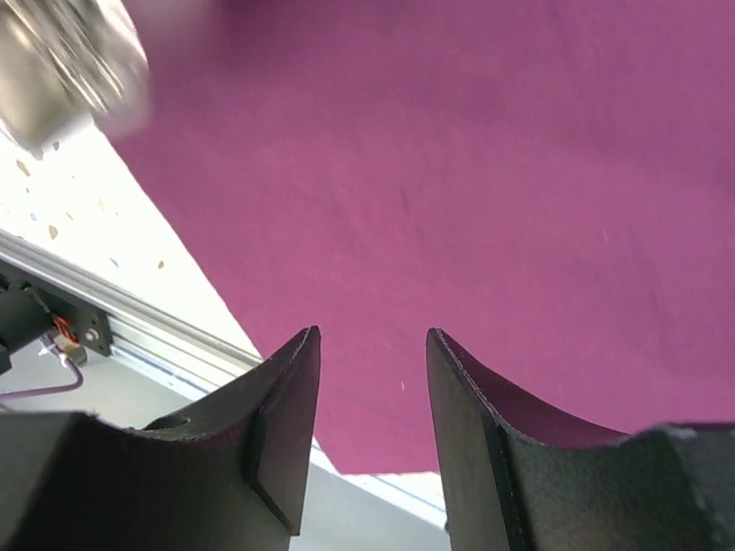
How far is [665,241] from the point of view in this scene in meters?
0.224

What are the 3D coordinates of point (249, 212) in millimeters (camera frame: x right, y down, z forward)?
(-92, -51, 327)

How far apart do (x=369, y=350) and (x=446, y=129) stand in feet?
0.592

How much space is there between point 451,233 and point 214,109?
17.4 centimetres

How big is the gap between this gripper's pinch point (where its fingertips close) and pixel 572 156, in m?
0.146

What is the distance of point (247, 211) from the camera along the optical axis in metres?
0.327

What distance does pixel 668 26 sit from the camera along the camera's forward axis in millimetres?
182

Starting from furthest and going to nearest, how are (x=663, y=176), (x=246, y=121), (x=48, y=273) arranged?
1. (x=48, y=273)
2. (x=246, y=121)
3. (x=663, y=176)

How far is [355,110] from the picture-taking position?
0.254 meters

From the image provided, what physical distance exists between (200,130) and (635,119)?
26.1 cm

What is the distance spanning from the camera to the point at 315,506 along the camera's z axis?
524 mm

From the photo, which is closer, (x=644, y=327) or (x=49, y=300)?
(x=644, y=327)

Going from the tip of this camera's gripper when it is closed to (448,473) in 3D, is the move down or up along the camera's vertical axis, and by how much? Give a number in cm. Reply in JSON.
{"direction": "down", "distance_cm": 2.8}

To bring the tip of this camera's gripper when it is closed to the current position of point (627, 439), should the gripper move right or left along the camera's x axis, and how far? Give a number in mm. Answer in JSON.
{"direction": "right", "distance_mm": 23}

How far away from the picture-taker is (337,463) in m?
0.442

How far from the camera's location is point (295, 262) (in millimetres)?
334

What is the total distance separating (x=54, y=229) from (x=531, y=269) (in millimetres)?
455

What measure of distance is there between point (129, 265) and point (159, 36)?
0.227m

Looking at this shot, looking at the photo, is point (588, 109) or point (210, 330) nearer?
point (588, 109)

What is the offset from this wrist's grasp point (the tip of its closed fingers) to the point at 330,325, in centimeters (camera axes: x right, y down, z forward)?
(-3.5, 1.6, 20.6)

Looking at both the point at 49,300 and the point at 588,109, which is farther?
the point at 49,300

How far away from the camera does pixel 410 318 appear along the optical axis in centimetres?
31.9

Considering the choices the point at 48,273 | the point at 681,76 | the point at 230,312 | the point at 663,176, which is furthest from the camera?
the point at 48,273

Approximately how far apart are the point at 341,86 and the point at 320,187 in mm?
65

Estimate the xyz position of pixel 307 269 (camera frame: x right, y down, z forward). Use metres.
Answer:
(-0.051, -0.010, 0.333)

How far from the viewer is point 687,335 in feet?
0.804

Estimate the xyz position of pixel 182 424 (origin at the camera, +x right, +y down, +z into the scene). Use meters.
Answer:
(-0.031, 0.022, 0.070)
